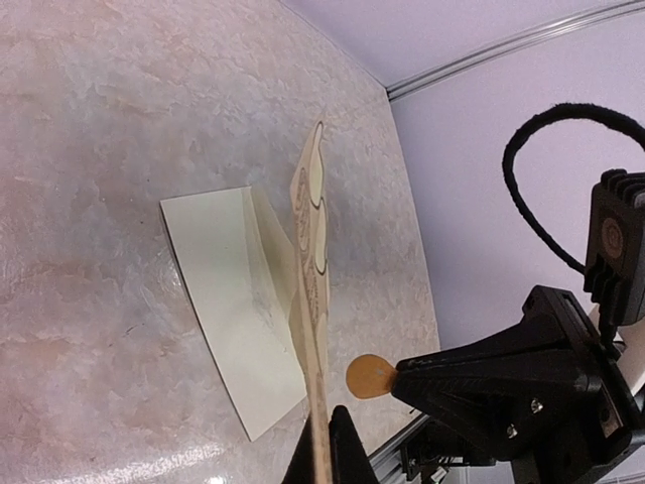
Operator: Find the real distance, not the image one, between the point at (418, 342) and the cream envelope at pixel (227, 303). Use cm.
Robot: I get 41 cm.
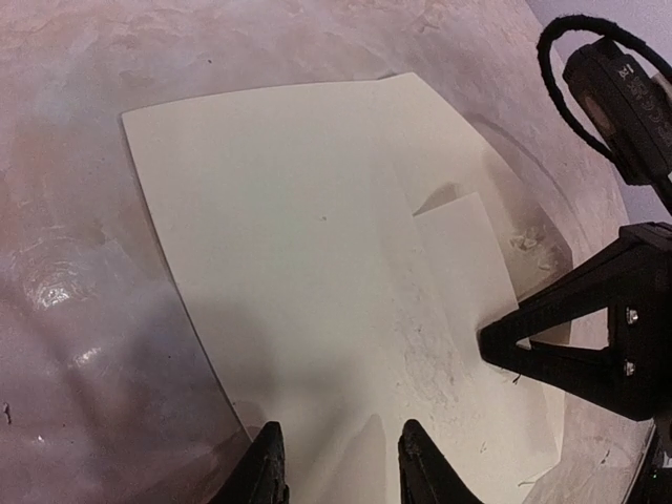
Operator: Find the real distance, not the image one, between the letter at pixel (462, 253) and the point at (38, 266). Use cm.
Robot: I get 15 cm.
